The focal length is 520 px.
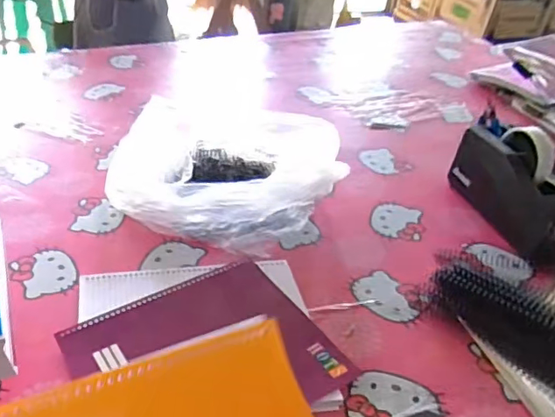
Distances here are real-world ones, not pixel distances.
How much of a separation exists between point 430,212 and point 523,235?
4.64 inches

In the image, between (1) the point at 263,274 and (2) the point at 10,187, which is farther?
(2) the point at 10,187

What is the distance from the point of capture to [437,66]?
1.25 metres

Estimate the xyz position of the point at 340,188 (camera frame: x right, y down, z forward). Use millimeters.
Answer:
(91, -27, 803)

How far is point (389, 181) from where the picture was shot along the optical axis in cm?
83.5

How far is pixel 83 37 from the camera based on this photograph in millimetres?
1721

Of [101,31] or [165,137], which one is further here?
[101,31]

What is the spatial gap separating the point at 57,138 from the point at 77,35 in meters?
1.05

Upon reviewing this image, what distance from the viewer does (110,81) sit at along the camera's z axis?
103.3cm

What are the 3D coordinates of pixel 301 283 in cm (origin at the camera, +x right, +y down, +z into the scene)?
(2.7, 8.9, 62.0)

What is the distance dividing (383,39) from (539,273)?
0.85 m

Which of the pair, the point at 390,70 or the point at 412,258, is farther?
the point at 390,70

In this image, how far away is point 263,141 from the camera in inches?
31.44

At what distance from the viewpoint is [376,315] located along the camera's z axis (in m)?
0.60

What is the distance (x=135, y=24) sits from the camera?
174.6 cm

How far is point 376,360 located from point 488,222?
12.47 inches

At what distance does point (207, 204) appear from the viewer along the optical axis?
2.028 feet

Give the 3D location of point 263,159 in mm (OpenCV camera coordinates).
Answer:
(-24, -72, 799)

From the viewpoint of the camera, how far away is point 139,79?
1038 mm

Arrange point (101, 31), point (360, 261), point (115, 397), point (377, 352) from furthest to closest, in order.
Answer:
point (101, 31) > point (360, 261) > point (377, 352) > point (115, 397)

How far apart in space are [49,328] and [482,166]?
2.002ft

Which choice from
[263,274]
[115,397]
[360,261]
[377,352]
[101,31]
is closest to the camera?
[115,397]

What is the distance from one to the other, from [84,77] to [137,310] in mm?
671
